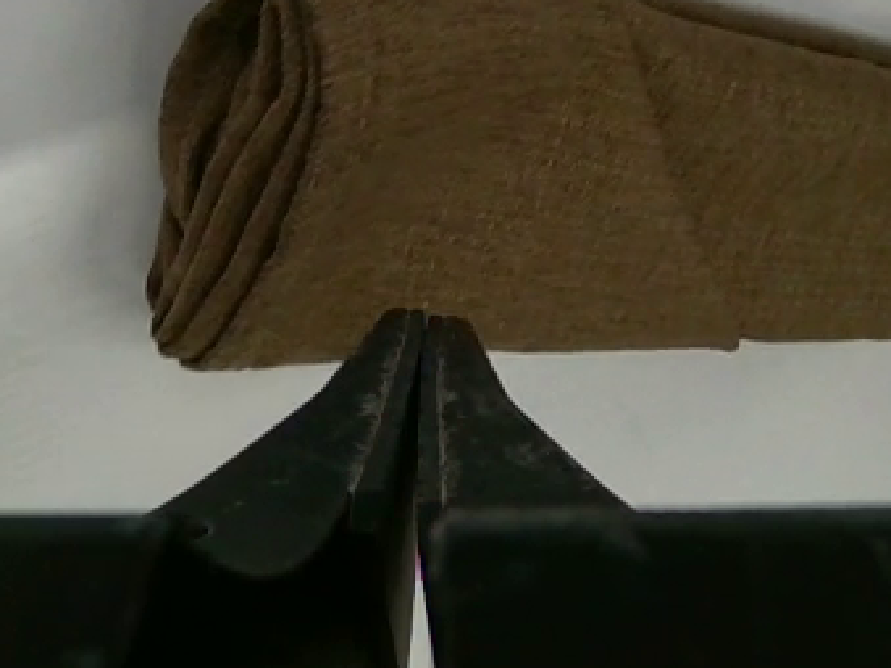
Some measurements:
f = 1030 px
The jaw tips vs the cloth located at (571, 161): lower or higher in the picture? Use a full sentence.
The jaw tips are lower in the picture.
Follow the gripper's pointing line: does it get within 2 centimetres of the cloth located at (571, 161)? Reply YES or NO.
NO
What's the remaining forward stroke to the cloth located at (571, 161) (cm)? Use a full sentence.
The remaining forward travel before the fingers are even with the cloth located at (571, 161) is 5.9 centimetres.
